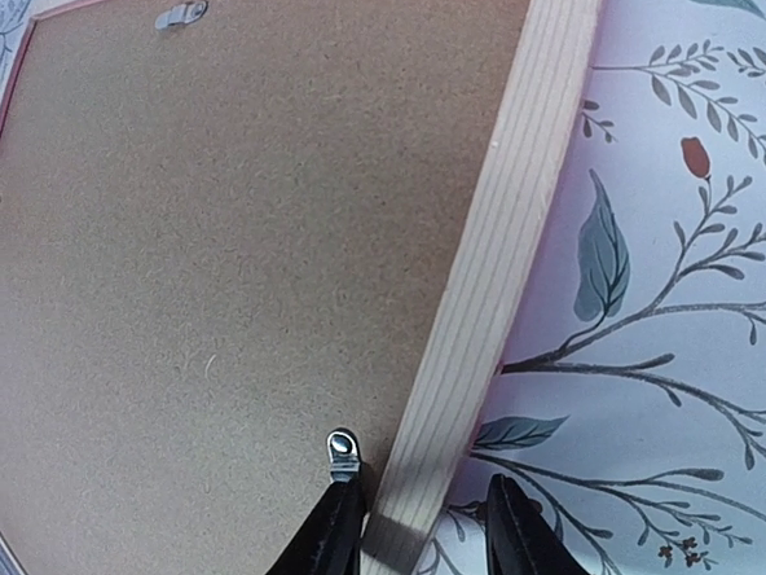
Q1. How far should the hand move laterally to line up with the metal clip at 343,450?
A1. left 2 cm

